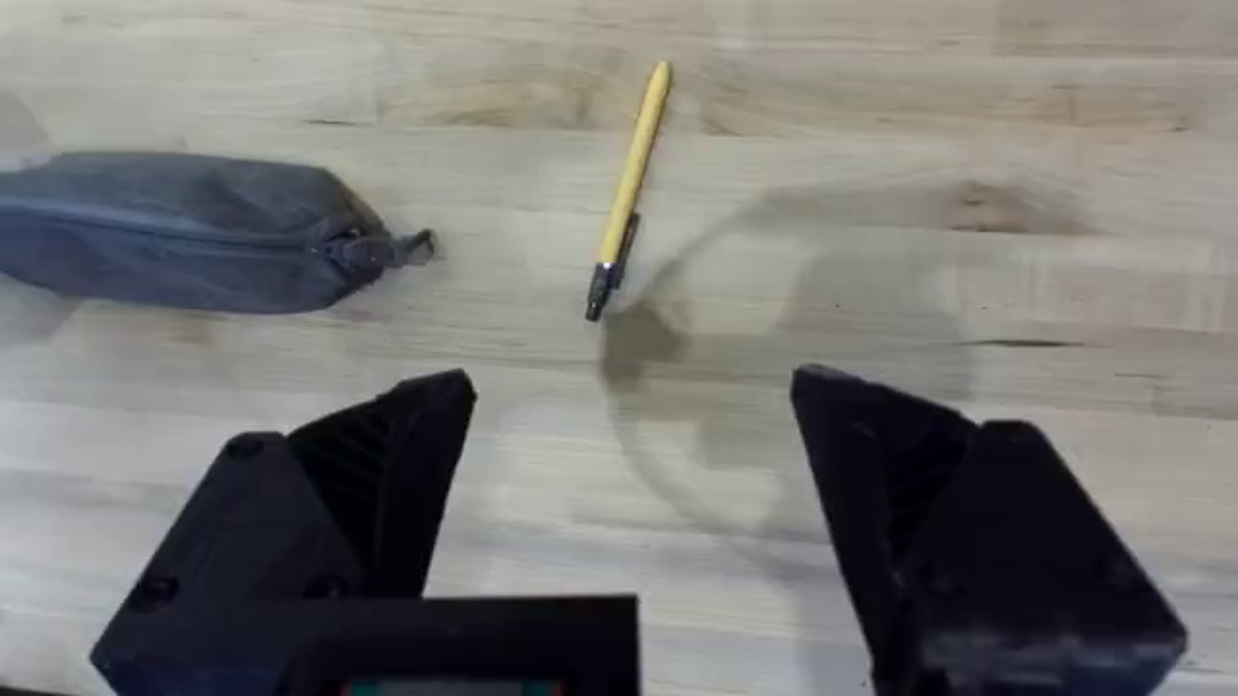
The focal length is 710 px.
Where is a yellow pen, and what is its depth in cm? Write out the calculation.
Location: (633, 192)
Opposite edges: (595, 320), (668, 63)
Size in the image = √((668 - 595)² + (320 - 63)²) = 267 px
Physical size ≈ 14.5 cm
Distance from the camera = focal length · physical size / size in the image = 710 · 14.5 / 267 = 38.6 cm
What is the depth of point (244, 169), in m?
0.381
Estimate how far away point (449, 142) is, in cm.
40.3
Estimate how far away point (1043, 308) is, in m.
0.374
